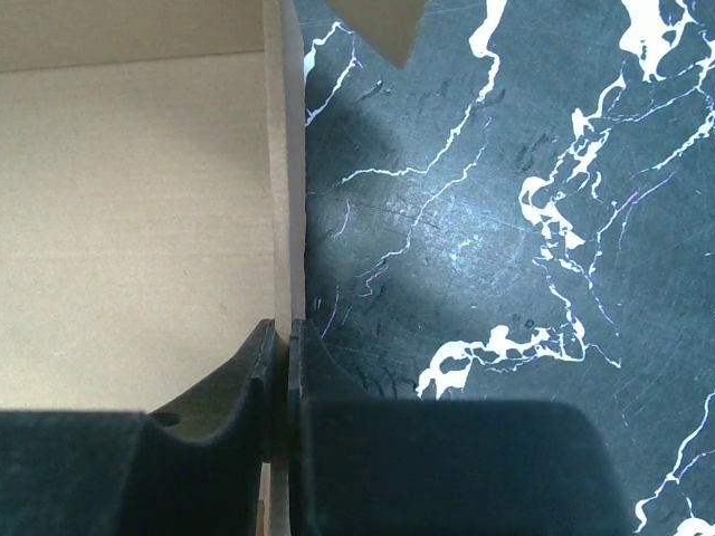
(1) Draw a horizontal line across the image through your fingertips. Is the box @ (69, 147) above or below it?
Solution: In the image, the box @ (69, 147) is above the fingertips.
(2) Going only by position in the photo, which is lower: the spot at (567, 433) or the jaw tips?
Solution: In the photo, the spot at (567, 433) appears lower than the jaw tips.
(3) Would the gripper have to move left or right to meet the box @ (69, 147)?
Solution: That's left.
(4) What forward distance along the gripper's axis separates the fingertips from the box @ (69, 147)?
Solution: About 8.9 centimetres along the axis.
